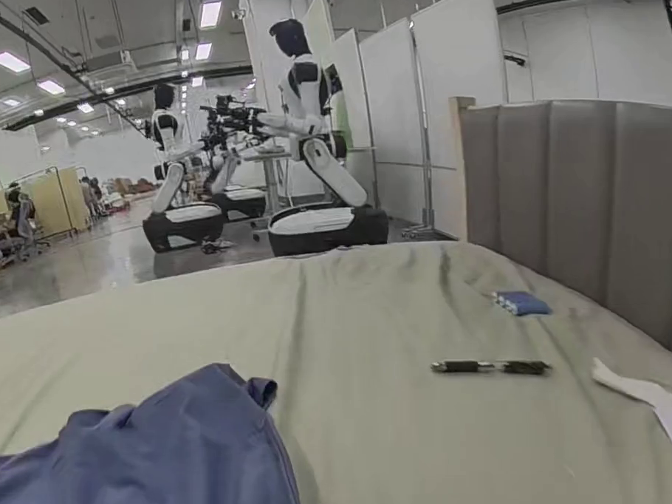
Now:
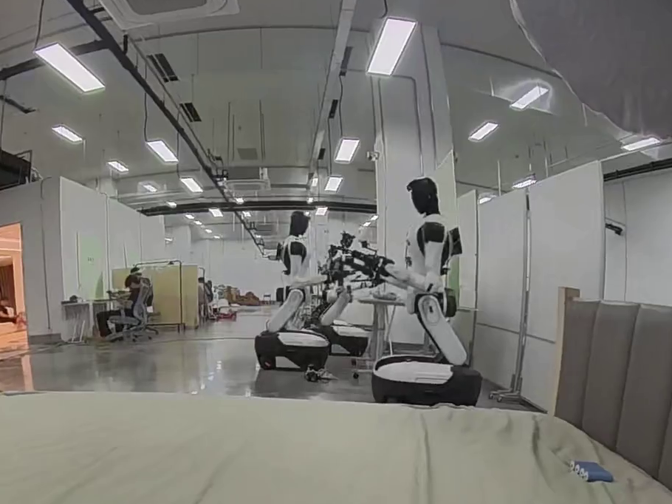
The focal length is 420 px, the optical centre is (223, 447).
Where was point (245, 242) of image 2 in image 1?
[125, 130]
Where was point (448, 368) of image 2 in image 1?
[348, 211]
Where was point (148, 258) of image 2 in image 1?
[25, 172]
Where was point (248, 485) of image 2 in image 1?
[62, 410]
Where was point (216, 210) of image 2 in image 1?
[85, 107]
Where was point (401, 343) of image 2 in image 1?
[300, 196]
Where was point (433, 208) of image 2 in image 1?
[302, 49]
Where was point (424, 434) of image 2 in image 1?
[300, 285]
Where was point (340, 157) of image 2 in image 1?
[205, 24]
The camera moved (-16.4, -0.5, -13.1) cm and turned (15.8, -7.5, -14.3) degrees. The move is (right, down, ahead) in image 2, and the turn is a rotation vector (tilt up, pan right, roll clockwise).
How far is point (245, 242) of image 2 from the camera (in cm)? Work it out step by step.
Same point in image 1: (125, 130)
Lens distortion: too large to triangulate
Depth by eye ~ 734.8 cm
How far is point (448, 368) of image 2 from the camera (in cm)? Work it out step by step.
Same point in image 1: (348, 211)
Lens distortion: too large to triangulate
Depth by eye ~ 238.1 cm
